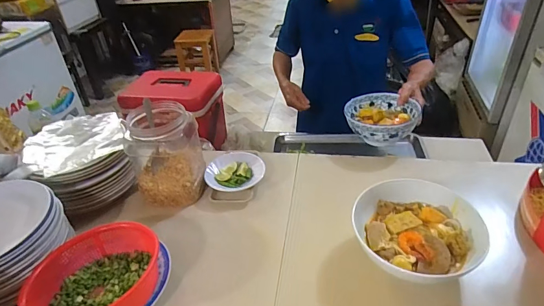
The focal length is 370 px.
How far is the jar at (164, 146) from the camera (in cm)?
74.9
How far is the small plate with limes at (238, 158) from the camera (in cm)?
79.0
